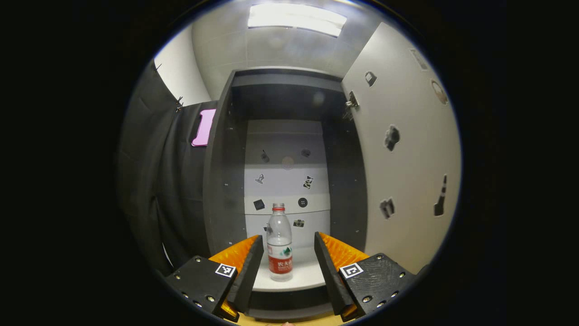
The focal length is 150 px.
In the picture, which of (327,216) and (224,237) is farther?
(327,216)

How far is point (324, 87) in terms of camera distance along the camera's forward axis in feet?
1.126

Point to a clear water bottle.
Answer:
(280, 242)

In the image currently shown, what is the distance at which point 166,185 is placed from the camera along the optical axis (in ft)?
2.091

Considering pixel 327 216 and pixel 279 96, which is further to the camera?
pixel 327 216

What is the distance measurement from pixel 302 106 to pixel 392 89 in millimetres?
326

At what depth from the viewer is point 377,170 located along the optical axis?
0.261 meters

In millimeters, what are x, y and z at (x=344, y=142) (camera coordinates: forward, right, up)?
(420, 172, 79)

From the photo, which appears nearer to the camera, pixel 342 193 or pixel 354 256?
pixel 354 256

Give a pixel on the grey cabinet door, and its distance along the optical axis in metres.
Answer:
[407, 159], 0.181 metres

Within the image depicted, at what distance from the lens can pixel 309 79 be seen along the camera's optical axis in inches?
13.34

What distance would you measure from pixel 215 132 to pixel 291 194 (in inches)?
14.79

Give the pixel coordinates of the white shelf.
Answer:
[291,283]

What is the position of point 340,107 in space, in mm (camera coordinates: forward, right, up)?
(409, 168, 207)

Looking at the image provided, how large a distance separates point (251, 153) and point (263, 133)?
0.110 m

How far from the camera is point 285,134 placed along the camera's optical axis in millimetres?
598

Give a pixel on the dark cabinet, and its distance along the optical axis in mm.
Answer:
(223, 180), 299 mm

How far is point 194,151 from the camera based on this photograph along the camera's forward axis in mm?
739

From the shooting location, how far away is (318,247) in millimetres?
128

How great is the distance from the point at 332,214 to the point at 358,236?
192mm

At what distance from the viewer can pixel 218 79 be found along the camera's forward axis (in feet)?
6.418
